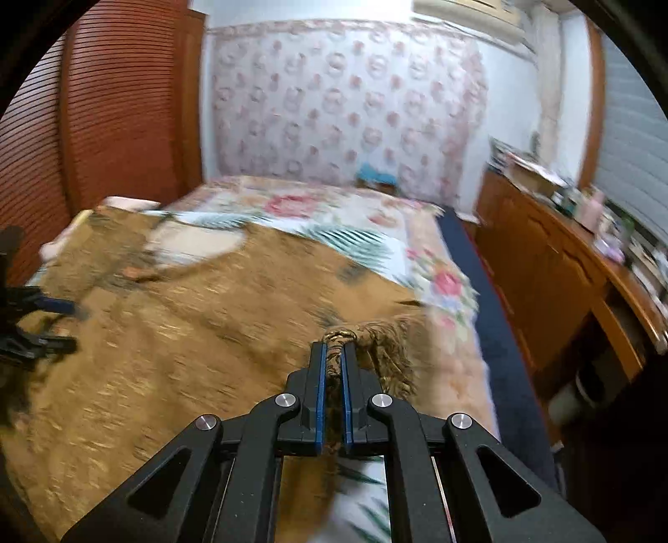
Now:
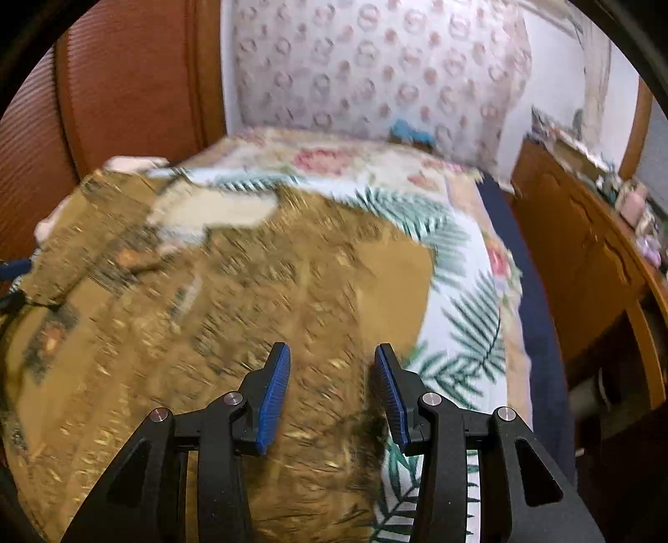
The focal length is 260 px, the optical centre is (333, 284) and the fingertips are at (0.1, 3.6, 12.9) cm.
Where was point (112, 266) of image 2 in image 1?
[119, 278]
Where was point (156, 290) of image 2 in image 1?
[157, 293]
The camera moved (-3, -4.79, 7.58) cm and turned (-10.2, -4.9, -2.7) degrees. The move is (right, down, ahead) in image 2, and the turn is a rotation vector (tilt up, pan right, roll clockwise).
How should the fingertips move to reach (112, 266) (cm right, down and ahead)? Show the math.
In image 1: (119, 278)
Lens distortion: large, but it has little effect on this depth
With the camera's turn undone = (119, 278) rotated by (10.2, 4.9, 2.7) degrees = (151, 224)
Parallax in y = 224 - 266 = -42 px
Pixels from centre = 224 - 284 = -60 px
Depth = (focal length * move down - pixels from centre * move ahead) / parallax = (260 * (-4.79) - (-60) * 7.58) / (-42) = (-1245.4 - (-454.8)) / (-42) = -790.6 / (-42) = 18.8 cm
Right of the camera ≈ -22.0 cm
Down from the camera ≈ -1.8 cm
From the fingertips = (right, down, depth) - fingertips = (-22.0, -1.8, 18.8) - (0.1, 3.6, 12.9) = (-22.1, -5.4, 5.9) cm
If I closed now, would that point be between the fingertips? no
